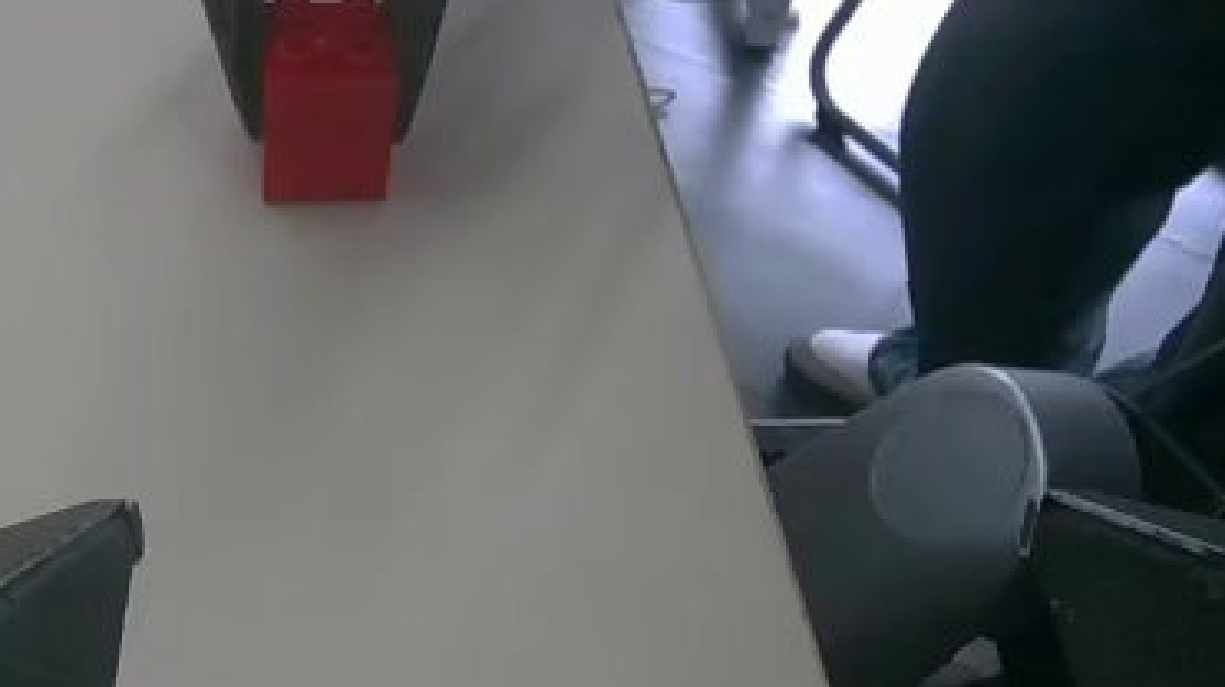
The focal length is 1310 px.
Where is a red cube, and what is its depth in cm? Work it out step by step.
Location: (328, 104)
Edges: (330, 1), (330, 203)
Apparent size = 203 - 1 = 202 px
Actual size ~ 4.7 cm
Distance from the camera = focal length * actual size / apparent size = 1310 * 4.7 / 202 = 30.5 cm
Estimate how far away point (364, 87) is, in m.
0.30
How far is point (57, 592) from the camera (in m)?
0.08
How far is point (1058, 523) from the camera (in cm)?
9.7
